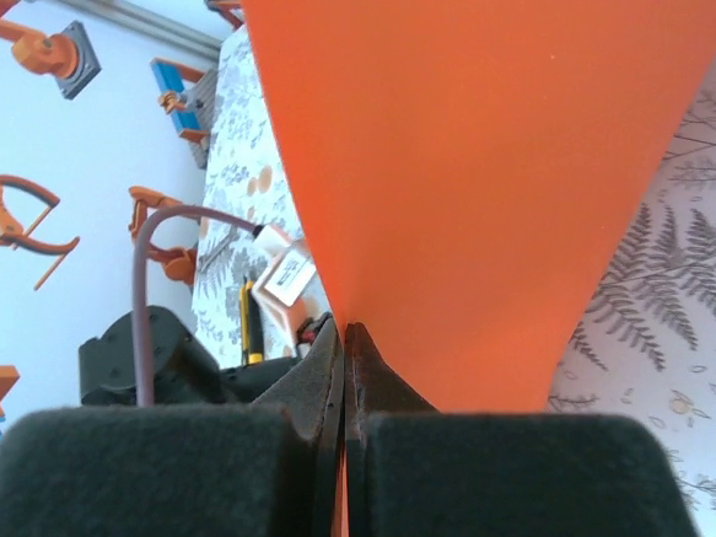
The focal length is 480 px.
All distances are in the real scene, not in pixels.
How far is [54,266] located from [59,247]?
0.099ft

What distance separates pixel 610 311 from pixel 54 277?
0.786 metres

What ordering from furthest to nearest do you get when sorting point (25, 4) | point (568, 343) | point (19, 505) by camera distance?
point (25, 4) → point (568, 343) → point (19, 505)

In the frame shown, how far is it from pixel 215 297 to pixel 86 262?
9.22 inches

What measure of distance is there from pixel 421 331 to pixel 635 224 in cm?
17.0

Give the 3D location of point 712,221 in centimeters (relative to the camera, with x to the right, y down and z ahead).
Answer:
(18.0, -2.4, 24.5)

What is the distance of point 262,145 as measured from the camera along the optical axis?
66.9 centimetres

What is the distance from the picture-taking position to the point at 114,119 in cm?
80.2

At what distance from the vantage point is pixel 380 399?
8.5 centimetres

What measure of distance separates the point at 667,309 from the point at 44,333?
82.3 centimetres

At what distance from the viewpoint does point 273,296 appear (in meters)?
0.313

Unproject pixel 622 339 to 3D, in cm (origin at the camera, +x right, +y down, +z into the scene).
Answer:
(15.0, 4.0, 27.3)

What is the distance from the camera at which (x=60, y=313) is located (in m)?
0.759

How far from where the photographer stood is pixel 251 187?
0.684m

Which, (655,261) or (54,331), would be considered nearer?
(655,261)

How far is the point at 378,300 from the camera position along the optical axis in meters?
0.166

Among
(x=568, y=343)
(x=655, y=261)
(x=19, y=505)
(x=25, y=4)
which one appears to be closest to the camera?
(x=19, y=505)

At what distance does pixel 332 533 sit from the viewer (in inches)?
2.74

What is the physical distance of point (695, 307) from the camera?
0.247 m

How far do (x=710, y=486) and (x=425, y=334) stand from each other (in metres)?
0.174

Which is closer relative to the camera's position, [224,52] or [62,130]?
[62,130]

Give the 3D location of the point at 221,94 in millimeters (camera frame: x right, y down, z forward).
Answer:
(-233, -298, 818)

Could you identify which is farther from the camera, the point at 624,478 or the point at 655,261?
the point at 655,261
